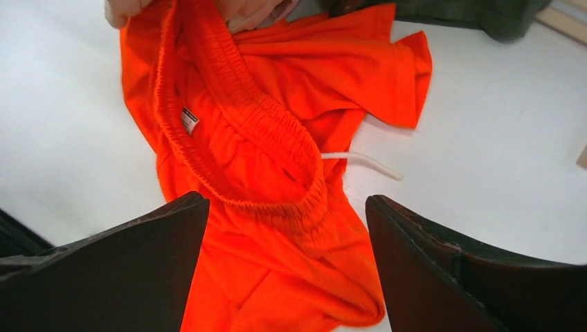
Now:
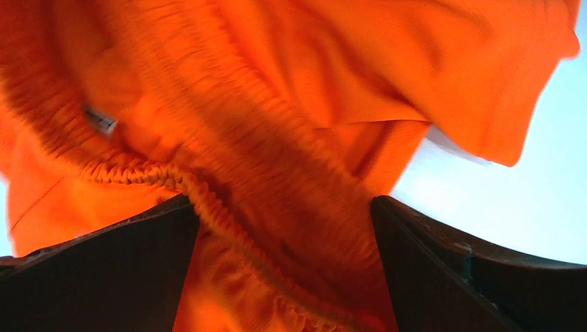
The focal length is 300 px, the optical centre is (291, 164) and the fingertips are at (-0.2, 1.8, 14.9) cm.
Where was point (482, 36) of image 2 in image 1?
[375, 65]
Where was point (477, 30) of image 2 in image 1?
[371, 63]
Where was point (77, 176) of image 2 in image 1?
[178, 153]
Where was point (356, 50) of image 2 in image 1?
[320, 81]
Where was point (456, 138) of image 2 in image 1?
[379, 116]
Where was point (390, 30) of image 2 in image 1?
[333, 69]
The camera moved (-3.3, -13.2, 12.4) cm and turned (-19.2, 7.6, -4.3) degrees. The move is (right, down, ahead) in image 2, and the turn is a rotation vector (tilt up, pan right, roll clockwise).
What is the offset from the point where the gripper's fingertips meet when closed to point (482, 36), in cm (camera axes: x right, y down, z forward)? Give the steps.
In image 1: (375, 65)
Lens distortion: small
Without the rotation = (375, 65) rotated by (19.2, -7.6, 4.3) degrees = (357, -53)
Disparity in x = 357 - 482 = -125 px
Pixels from centre = 357 - 291 = 66 px
Depth = (focal length * move right - pixels from centre * move ahead) / disparity = (300 * (-3.3) - 66 * 12.4) / (-125) = (-990 - 818.4) / (-125) = -1808.4 / (-125) = 14.5 cm
Right of the camera ~ 9.4 cm
Down from the camera ~ -6.3 cm
From the fingertips = (right, down, depth) - fingertips = (9.4, -6.3, 14.5) - (-0.2, 1.8, 14.9) = (9.6, -8.1, -0.4) cm
Between the fingers? no
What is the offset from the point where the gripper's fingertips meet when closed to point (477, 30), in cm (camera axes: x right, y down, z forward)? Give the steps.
In image 1: (371, 63)
Lens distortion: small
Without the rotation = (371, 63) rotated by (19.2, -7.6, 4.3) degrees = (353, -57)
Disparity in x = 353 - 477 = -124 px
Pixels from centre = 353 - 291 = 62 px
Depth = (focal length * move right - pixels from centre * move ahead) / disparity = (300 * (-3.3) - 62 * 12.4) / (-124) = (-990 - 768.8) / (-124) = -1758.8 / (-124) = 14.2 cm
Right of the camera ~ 9.0 cm
Down from the camera ~ -6.5 cm
From the fingertips = (right, down, depth) - fingertips = (9.0, -6.5, 14.2) - (-0.2, 1.8, 14.9) = (9.2, -8.3, -0.7) cm
Between the fingers? no
